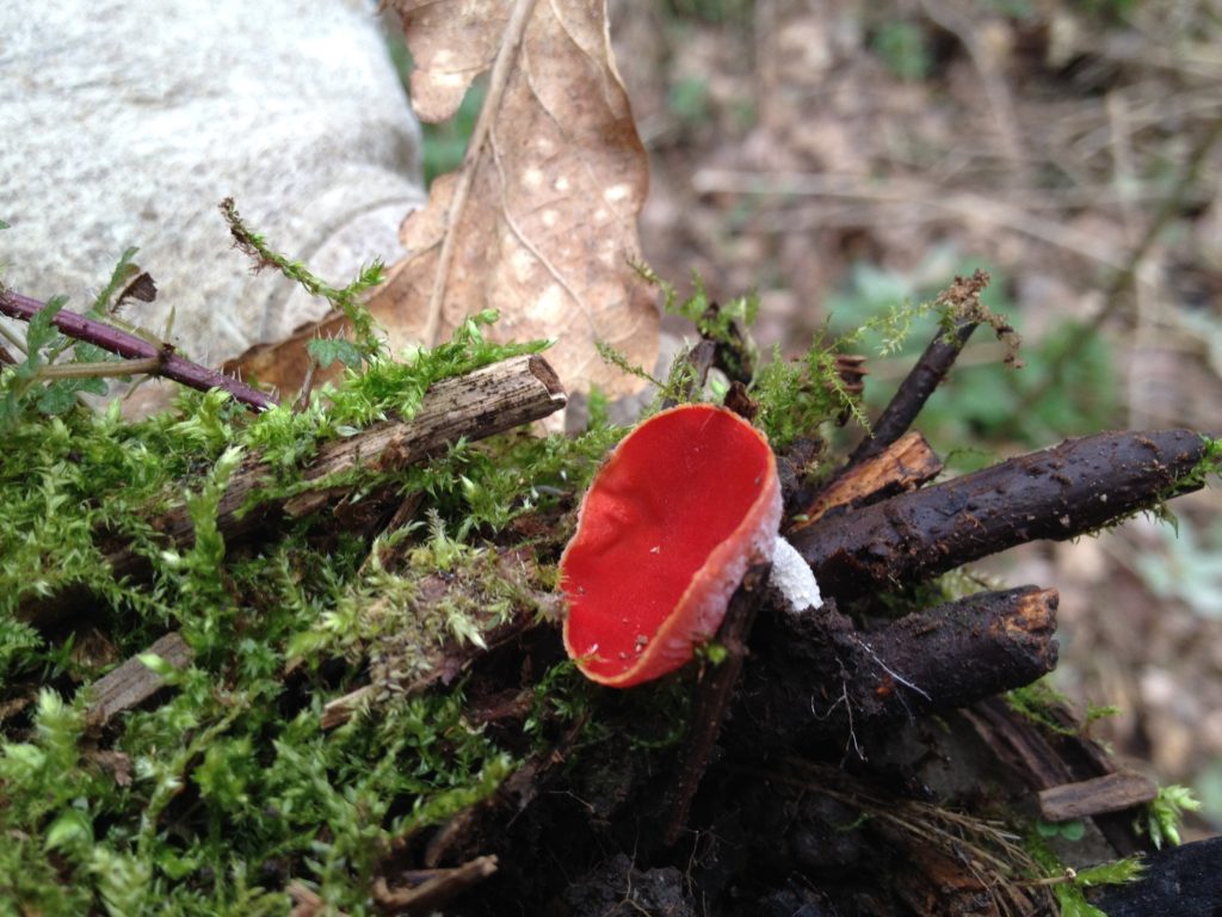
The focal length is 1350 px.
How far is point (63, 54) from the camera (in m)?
0.204
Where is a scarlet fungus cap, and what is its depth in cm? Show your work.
Position in the image: (667, 542)
Edge pixels: (594, 678), (735, 414)
Size in pixels = sqrt((735 - 594)^2 + (678 - 414)^2) = 299 px
Real size ≈ 3.5 cm
Distance = focal length * real size / size in pixels = 1350 * 3.5 / 299 = 15.8 cm
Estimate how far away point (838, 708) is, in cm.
15.5
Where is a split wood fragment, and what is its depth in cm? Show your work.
Position in the image: (892, 664)
Edge pixels: (740, 699), (1055, 627)
Size in pixels = sqrt((1055 - 740)^2 + (699 - 627)^2) = 323 px
Real size ≈ 3.7 cm
Distance = focal length * real size / size in pixels = 1350 * 3.7 / 323 = 15.5 cm
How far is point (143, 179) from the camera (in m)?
0.201
